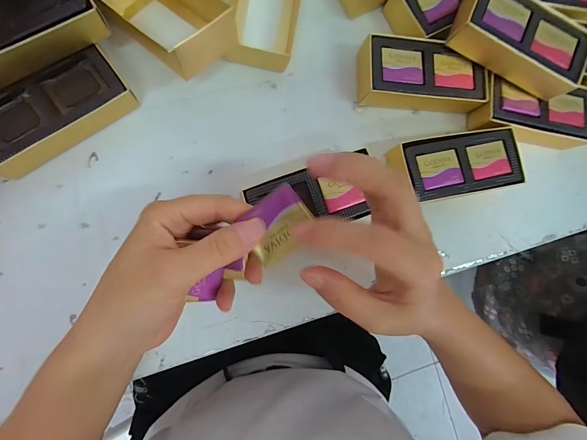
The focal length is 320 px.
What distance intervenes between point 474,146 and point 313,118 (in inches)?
5.89

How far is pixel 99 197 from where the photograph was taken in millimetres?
262

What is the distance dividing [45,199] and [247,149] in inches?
6.65

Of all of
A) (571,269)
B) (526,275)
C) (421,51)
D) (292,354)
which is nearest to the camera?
(421,51)

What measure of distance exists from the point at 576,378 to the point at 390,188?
1.811 ft

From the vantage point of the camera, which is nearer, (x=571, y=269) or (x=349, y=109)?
(x=349, y=109)

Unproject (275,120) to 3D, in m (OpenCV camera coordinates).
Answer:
(-0.018, -0.093, 0.294)

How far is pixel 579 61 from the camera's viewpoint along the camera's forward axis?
0.919 ft

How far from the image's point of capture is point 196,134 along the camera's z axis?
0.915 ft

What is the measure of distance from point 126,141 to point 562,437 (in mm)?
410

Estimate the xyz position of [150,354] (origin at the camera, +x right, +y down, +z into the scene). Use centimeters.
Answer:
(-11.6, 10.8, 25.9)

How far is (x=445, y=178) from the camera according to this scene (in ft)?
0.928

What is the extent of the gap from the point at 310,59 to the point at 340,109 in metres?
0.055

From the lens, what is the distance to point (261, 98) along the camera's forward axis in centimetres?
29.2

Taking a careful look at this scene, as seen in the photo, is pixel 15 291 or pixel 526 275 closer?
pixel 15 291

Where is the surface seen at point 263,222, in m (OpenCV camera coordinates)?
(-0.017, 0.001, 0.177)

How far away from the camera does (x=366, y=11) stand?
30.8 cm

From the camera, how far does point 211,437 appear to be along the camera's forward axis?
0.851 ft

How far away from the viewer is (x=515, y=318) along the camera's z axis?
61.3 cm

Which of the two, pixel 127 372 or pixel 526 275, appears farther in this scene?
pixel 526 275

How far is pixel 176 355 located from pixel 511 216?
0.343m

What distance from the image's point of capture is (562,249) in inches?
21.58

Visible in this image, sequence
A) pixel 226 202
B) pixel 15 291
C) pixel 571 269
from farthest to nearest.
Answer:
1. pixel 571 269
2. pixel 15 291
3. pixel 226 202
